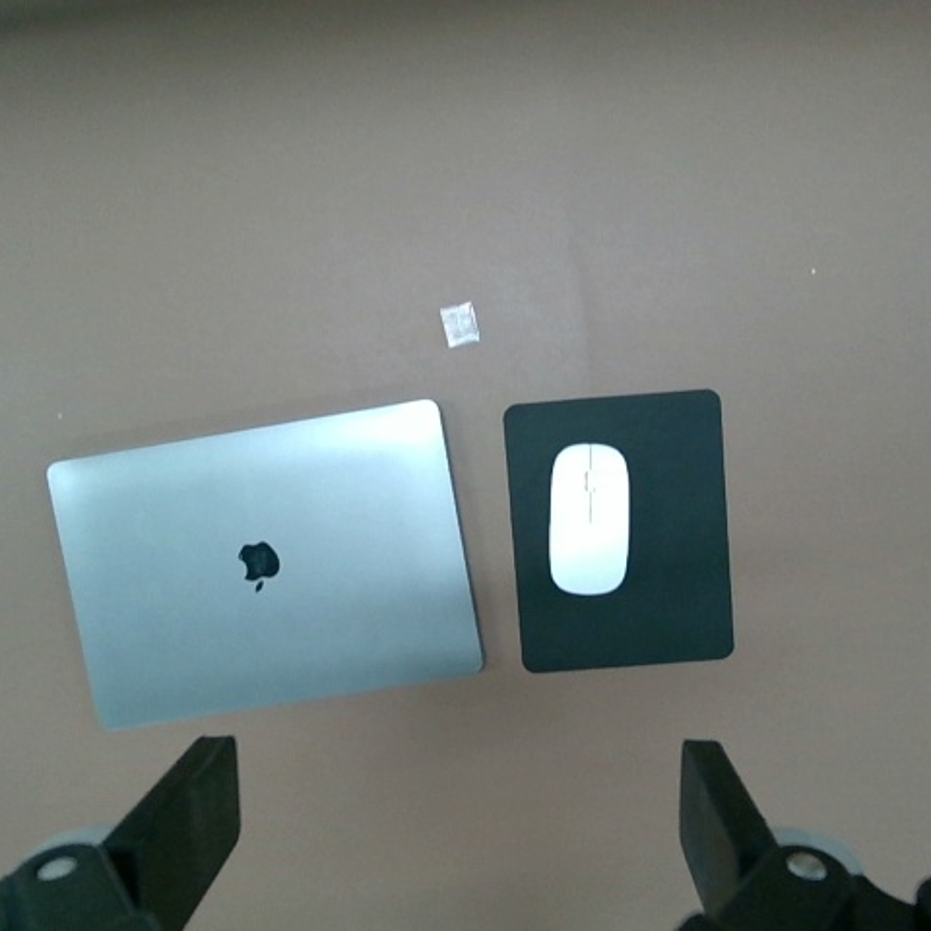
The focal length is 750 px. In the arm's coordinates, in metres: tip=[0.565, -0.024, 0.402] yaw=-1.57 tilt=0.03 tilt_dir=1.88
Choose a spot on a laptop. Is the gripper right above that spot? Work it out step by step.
Laptop: at (280, 563)
Where the gripper would land: (512, 503)
Gap right in the image ~ -0.175 m
Gap up in the image ~ -0.041 m
Image right, in the arm's axes = (cos(yaw), sin(yaw)) = (cos(-1.57), sin(-1.57)) = (0.001, -1.000)
Image up, in the arm's axes = (-sin(yaw), cos(yaw)) = (1.000, 0.001)
Move = gap right * image right + gap up * image up = -0.175 * (0.001, -1.000) + (-0.041) * (1.000, 0.001) = (-0.041, 0.175) m
New position = tip + move = (0.565, -0.024) + (-0.041, 0.175) = (0.524, 0.151) m
Distance to move = sqrt((-0.041)**2 + 0.175**2) = 0.180 m
Lined up (within 0.02 m)? 0.180 >= 0.02, so no
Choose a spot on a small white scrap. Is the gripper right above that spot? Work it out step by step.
Small white scrap: at (456, 319)
Where the gripper would land: (512, 503)
Gap right in the image ~ -0.038 m
Gap up in the image ~ 0.139 m
Image right, in the arm's axes = (cos(yaw), sin(yaw)) = (cos(-1.57), sin(-1.57)) = (0.001, -1.000)
Image up, in the arm's axes = (-sin(yaw), cos(yaw)) = (1.000, 0.001)
Move = gap right * image right + gap up * image up = -0.038 * (0.001, -1.000) + 0.139 * (1.000, 0.001) = (0.139, 0.038) m
New position = tip + move = (0.565, -0.024) + (0.139, 0.038) = (0.704, 0.014) m
Distance to move = sqrt(0.139**2 + 0.038**2) = 0.144 m
Lined up (within 0.02 m)? 0.144 >= 0.02, so no
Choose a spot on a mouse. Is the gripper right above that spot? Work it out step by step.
Mouse: at (590, 495)
Where the gripper would land: (512, 503)
Gap right in the image ~ 0.060 m
Gap up in the image ~ 0.005 m
Image right, in the arm's axes = (cos(yaw), sin(yaw)) = (cos(-1.57), sin(-1.57)) = (0.001, -1.000)
Image up, in the arm's axes = (-sin(yaw), cos(yaw)) = (1.000, 0.001)
Move = gap right * image right + gap up * image up = 0.060 * (0.001, -1.000) + 0.005 * (1.000, 0.001) = (0.005, -0.060) m
New position = tip + move = (0.565, -0.024) + (0.005, -0.060) = (0.570, -0.084) m
Distance to move = sqrt(0.005**2 + (-0.060)**2) = 0.060 m
Lined up (within 0.02 m)? 0.060 >= 0.02, so no
